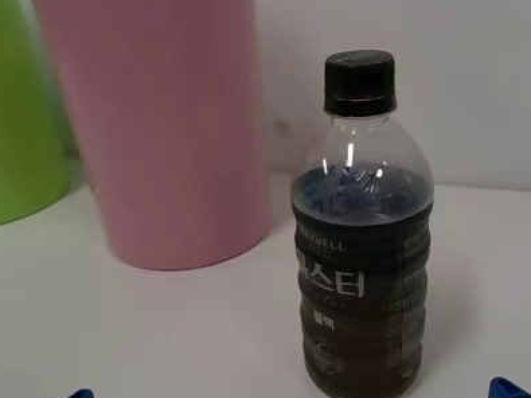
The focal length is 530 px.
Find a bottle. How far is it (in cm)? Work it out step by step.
Position in the image: (362, 246)
Edge pixels: (296, 227), (429, 227)
Size in pixels = 429 − 296 = 133 px
True size ≈ 6.2 cm
Depth = focal length × true size / size in pixels = 530 × 6.2 / 133 = 24.7 cm
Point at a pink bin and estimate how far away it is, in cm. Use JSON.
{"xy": [160, 105], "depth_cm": 35.2}
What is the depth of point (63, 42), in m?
0.34
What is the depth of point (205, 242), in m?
0.41
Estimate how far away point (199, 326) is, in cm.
36.2
